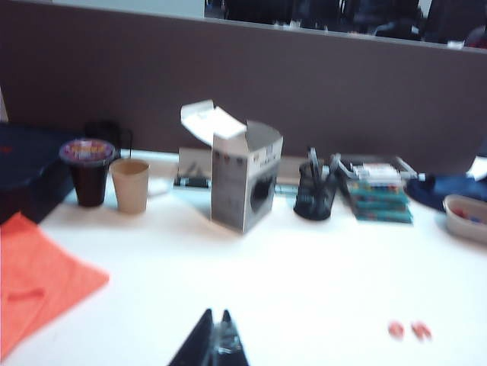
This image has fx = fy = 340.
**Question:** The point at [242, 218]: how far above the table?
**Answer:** 40 millimeters.

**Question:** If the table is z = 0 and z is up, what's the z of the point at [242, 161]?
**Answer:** 156 millimeters.

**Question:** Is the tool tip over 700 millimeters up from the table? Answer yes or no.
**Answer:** No.

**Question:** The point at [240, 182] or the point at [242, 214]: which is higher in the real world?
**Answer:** The point at [240, 182].

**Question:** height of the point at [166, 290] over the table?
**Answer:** 0 millimeters.

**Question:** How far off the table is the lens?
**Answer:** 408 millimeters.

